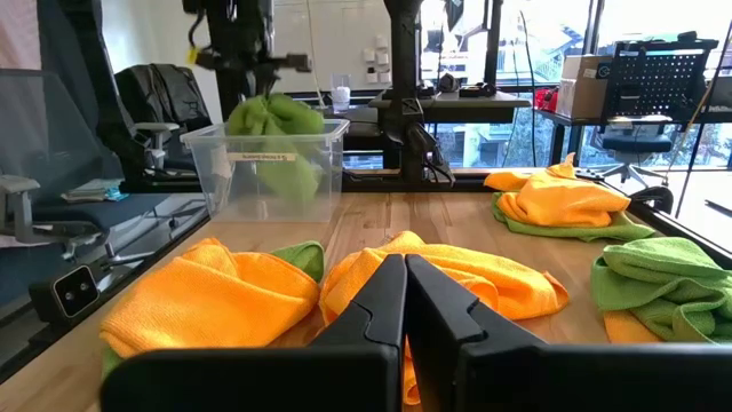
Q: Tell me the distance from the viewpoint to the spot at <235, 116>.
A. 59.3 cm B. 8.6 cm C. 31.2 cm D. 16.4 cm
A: A. 59.3 cm
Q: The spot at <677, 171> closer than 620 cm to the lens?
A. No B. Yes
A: B. Yes
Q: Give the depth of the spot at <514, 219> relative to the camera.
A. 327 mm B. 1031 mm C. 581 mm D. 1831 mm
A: C. 581 mm
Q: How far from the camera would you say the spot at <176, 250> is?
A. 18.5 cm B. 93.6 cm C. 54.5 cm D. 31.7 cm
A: C. 54.5 cm
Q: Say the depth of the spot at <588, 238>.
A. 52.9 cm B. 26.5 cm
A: A. 52.9 cm
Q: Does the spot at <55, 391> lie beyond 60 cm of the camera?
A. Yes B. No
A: B. No
